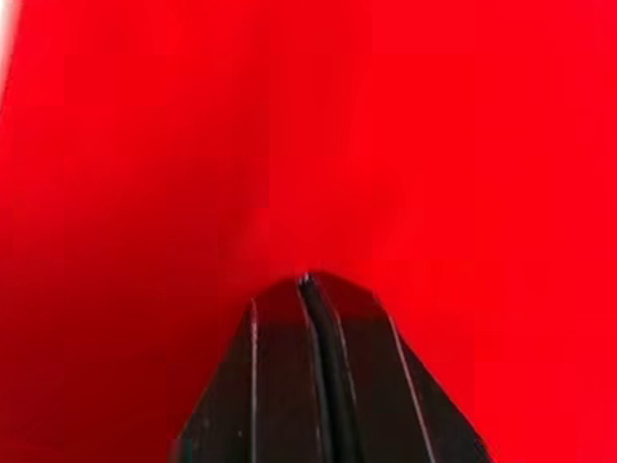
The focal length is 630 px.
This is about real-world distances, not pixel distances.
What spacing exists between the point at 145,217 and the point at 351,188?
0.033 m

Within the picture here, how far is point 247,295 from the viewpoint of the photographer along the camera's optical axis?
95mm

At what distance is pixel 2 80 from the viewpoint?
10.5 cm

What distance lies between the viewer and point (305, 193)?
100mm

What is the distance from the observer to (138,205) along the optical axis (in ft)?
0.315

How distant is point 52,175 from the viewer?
3.79 inches

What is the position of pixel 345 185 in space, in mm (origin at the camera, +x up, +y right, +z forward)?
(7, 6, 101)

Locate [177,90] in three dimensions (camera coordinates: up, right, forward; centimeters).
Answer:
(2.3, -2.1, 10.1)

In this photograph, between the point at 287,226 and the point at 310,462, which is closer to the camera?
the point at 310,462

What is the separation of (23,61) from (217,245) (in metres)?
0.048

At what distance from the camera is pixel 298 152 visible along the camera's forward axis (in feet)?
0.332

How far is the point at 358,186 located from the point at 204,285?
0.095 ft

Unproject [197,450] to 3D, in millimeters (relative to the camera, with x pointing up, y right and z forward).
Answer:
(-21, -11, 60)

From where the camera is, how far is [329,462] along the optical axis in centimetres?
6.0

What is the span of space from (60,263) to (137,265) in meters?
0.012

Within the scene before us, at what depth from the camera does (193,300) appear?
0.306 feet

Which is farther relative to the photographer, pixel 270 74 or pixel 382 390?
pixel 270 74

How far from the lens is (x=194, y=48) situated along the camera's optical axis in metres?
0.104

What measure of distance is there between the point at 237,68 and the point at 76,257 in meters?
0.040

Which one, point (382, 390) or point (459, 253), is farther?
point (459, 253)

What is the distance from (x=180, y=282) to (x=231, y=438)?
38 mm
